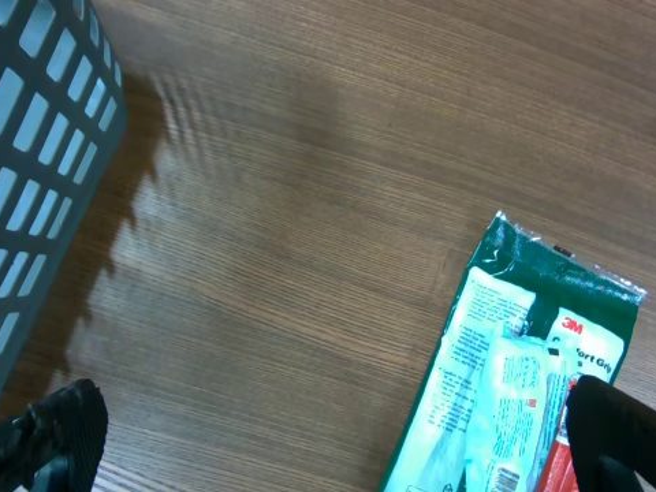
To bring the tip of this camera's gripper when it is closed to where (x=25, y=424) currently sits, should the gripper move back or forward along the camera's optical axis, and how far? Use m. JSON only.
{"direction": "back", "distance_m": 0.022}

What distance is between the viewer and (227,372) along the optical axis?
1.016ft

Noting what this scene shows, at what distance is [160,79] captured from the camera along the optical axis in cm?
33.4

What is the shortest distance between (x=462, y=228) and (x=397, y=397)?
0.439 ft

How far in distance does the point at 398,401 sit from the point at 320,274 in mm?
107

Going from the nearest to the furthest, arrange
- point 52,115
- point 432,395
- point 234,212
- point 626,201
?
point 52,115 < point 432,395 < point 234,212 < point 626,201

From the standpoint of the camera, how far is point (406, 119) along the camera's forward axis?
1.130 feet

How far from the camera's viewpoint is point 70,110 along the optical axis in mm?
230

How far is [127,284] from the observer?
31.2 cm

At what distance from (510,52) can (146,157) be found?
299mm

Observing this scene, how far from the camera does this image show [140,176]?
1.060ft

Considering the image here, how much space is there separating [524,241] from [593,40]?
0.19 m

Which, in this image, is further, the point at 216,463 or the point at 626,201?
the point at 626,201

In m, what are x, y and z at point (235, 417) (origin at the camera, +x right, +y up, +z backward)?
(-0.063, -0.118, -0.306)

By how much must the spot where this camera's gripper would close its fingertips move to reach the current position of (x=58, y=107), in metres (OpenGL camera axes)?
(-0.134, 0.102, -0.124)

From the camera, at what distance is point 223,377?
309mm

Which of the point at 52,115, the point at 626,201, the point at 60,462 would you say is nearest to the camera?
the point at 60,462

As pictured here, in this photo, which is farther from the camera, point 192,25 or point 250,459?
point 192,25

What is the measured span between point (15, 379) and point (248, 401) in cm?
15.5

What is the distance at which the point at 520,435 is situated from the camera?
27.9cm

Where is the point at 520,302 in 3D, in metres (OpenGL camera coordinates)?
(0.139, -0.041, -0.318)

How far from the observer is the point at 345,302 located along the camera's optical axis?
0.32 meters

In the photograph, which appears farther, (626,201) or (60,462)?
(626,201)

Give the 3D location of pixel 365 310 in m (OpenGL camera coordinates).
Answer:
(0.027, -0.047, -0.322)

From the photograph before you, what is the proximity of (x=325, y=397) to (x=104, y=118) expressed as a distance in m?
0.23

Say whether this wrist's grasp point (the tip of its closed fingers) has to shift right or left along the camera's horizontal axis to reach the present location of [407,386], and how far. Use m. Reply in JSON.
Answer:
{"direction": "right", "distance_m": 0.056}

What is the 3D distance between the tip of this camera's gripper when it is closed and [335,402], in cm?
23.0
